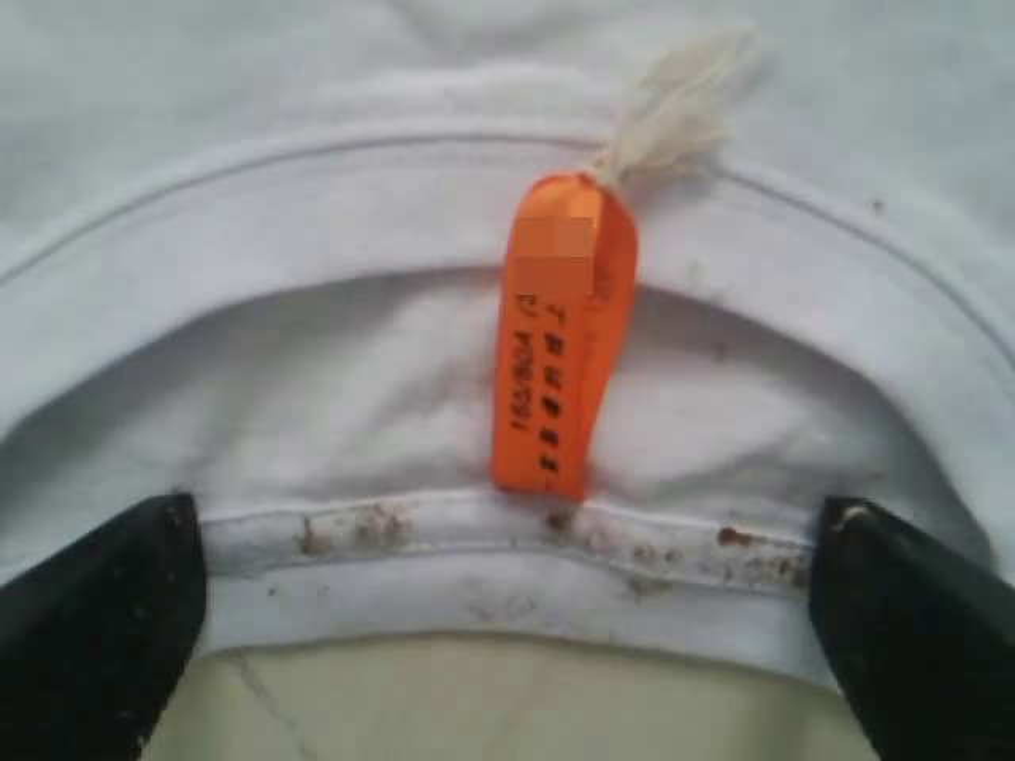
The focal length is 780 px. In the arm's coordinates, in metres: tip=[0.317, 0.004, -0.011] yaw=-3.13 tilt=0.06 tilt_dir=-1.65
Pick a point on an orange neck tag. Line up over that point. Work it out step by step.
Orange neck tag: pixel (573, 249)
Where the gripper would land: (515, 536)
Gap right in the image: about 0.008 m
Gap up in the image: about 0.048 m
Image right, in the arm's axes = (cos(yaw), sin(yaw)) = (cos(-3.13), sin(-3.13)) = (-1.000, -0.012)
Image up, in the arm's axes = (-sin(yaw), cos(yaw)) = (0.012, -1.000)
Move = gap right * image right + gap up * image up = 0.008 * (-1.000, -0.012) + 0.048 * (0.012, -1.000) = (-0.007, -0.048) m
New position = tip + move = (0.317, 0.004) + (-0.007, -0.048) = (0.310, -0.044) m
Length of the move = sqrt((-0.007)^2 + (-0.048)^2) = 0.049 m
Lined up to begin with (within 0.02 m)? 0.049 >= 0.02, so no
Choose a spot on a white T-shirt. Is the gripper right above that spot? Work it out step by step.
White T-shirt: pixel (259, 197)
Where the gripper would land: (515, 536)
Gap right in the image: about -0.037 m
Gap up in the image: about 0.053 m
Image right, in the arm's axes = (cos(yaw), sin(yaw)) = (cos(-3.13), sin(-3.13)) = (-1.000, -0.012)
Image up, in the arm's axes = (-sin(yaw), cos(yaw)) = (0.012, -1.000)
Move = gap right * image right + gap up * image up = -0.037 * (-1.000, -0.012) + 0.053 * (0.012, -1.000) = (0.038, -0.053) m
New position = tip + move = (0.317, 0.004) + (0.038, -0.053) = (0.355, -0.049) m
Length of the move = sqrt(0.038^2 + (-0.053)^2) = 0.065 m
Lined up (within 0.02 m)? 0.065 >= 0.02, so no
